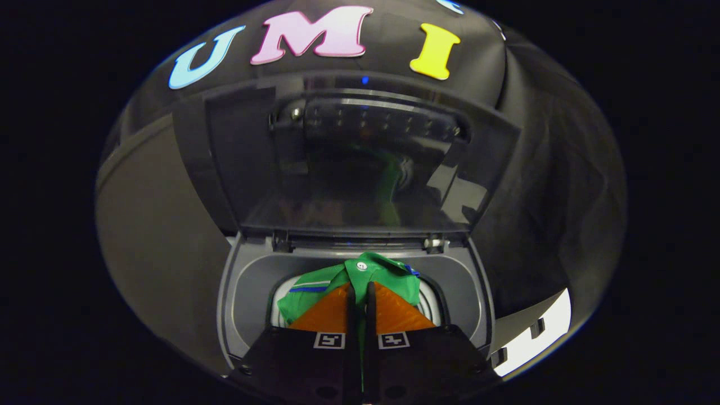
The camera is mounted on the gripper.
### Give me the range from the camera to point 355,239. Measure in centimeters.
28.9 centimetres

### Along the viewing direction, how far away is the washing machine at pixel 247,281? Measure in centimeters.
20.8 centimetres

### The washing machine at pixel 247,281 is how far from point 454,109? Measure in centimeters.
36.4 centimetres

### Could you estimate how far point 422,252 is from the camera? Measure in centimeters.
28.1 centimetres

